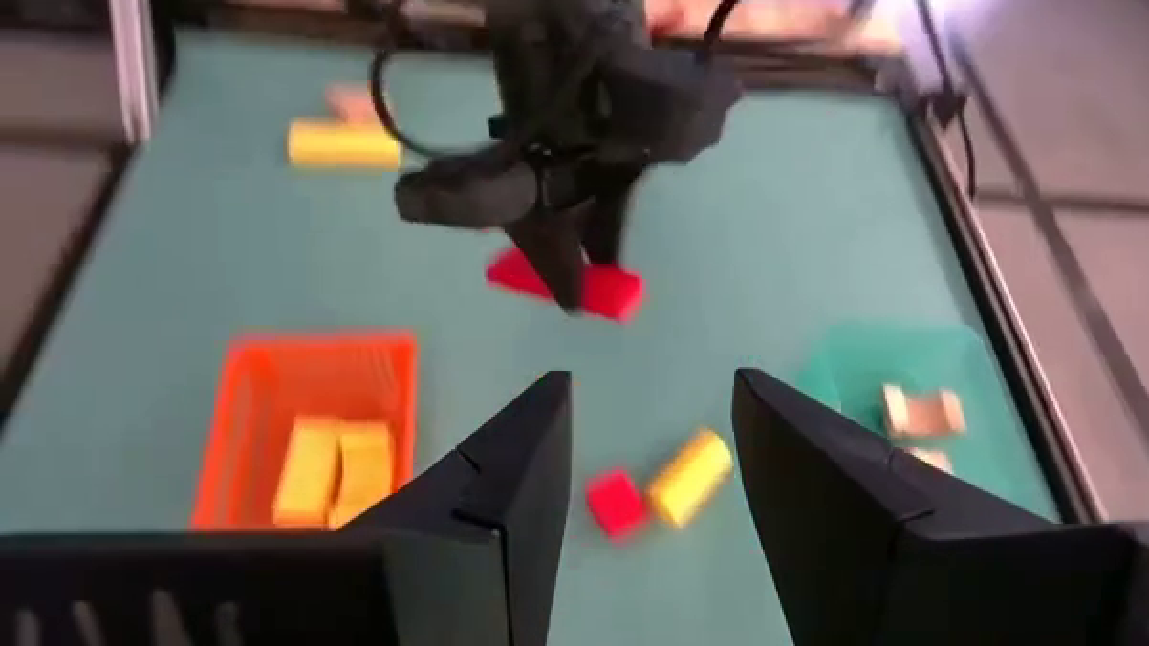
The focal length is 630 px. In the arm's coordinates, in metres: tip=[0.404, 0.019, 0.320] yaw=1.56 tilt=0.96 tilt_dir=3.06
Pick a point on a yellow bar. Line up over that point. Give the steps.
Yellow bar: pixel (312, 453)
Spot straight below the gripper: (572, 629)
Error right in the picture ≈ -0.167 m
Error up in the picture ≈ 0.091 m
Picture right, in the arm's axes = (cos(yaw), sin(yaw)) = (cos(1.56), sin(1.56)) = (0.011, 1.000)
Picture up, in the arm's axes = (-sin(yaw), cos(yaw)) = (-1.000, 0.011)
Move = error right · picture right + error up · picture up = -0.167 · (0.011, 1.000) + 0.091 · (-1.000, 0.011) = (-0.093, -0.166) m
New position = tip + move = (0.404, 0.019) + (-0.093, -0.166) = (0.311, -0.147) m
Distance to move = √((-0.093)² + (-0.166)²) = 0.190 m
Lined up before moving (within 0.02 m)? 0.190 ≥ 0.02, so no
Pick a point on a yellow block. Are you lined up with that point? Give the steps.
Yellow block: pixel (681, 490)
Spot straight below the gripper: (572, 629)
Error right in the picture ≈ 0.067 m
Error up in the picture ≈ 0.079 m
Picture right, in the arm's axes = (cos(yaw), sin(yaw)) = (cos(1.56), sin(1.56)) = (0.011, 1.000)
Picture up, in the arm's axes = (-sin(yaw), cos(yaw)) = (-1.000, 0.011)
Move = error right · picture right + error up · picture up = 0.067 · (0.011, 1.000) + 0.079 · (-1.000, 0.011) = (-0.078, 0.068) m
New position = tip + move = (0.404, 0.019) + (-0.078, 0.068) = (0.326, 0.087) m
Distance to move = √((-0.078)² + 0.068²) = 0.103 m
Lined up (within 0.02 m)? 0.103 ≥ 0.02, so no
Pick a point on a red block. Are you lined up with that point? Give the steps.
Red block: pixel (614, 499)
Spot straight below the gripper: (572, 629)
Error right in the picture ≈ 0.024 m
Error up in the picture ≈ 0.073 m
Picture right, in the arm's axes = (cos(yaw), sin(yaw)) = (cos(1.56), sin(1.56)) = (0.011, 1.000)
Picture up, in the arm's axes = (-sin(yaw), cos(yaw)) = (-1.000, 0.011)
Move = error right · picture right + error up · picture up = 0.024 · (0.011, 1.000) + 0.073 · (-1.000, 0.011) = (-0.073, 0.025) m
New position = tip + move = (0.404, 0.019) + (-0.073, 0.025) = (0.331, 0.044) m
Distance to move = √((-0.073)² + 0.025²) = 0.077 m
Lined up (within 0.02 m)? 0.077 ≥ 0.02, so no
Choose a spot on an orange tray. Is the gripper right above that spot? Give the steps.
Orange tray: pixel (337, 375)
Spot straight below the gripper: (572, 629)
Error right in the picture ≈ -0.165 m
Error up in the picture ≈ 0.146 m
Picture right, in the arm's axes = (cos(yaw), sin(yaw)) = (cos(1.56), sin(1.56)) = (0.011, 1.000)
Picture up, in the arm's axes = (-sin(yaw), cos(yaw)) = (-1.000, 0.011)
Move = error right · picture right + error up · picture up = -0.165 · (0.011, 1.000) + 0.146 · (-1.000, 0.011) = (-0.148, -0.163) m
New position = tip + move = (0.404, 0.019) + (-0.148, -0.163) = (0.256, -0.144) m
Distance to move = √((-0.148)² + (-0.163)²) = 0.220 m
Lined up (within 0.02 m)? 0.220 ≥ 0.02, so no
